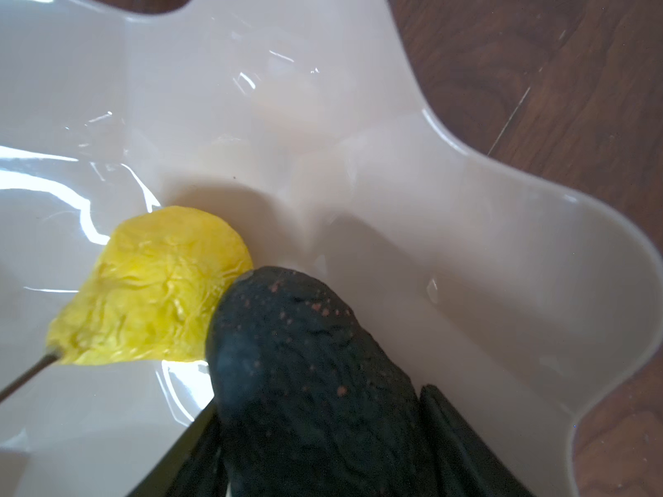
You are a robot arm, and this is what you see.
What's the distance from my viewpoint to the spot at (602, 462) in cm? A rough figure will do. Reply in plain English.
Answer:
About 13 cm.
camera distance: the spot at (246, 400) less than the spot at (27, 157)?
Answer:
yes
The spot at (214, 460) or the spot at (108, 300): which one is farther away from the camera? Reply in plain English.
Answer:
The spot at (108, 300) sits farther back.
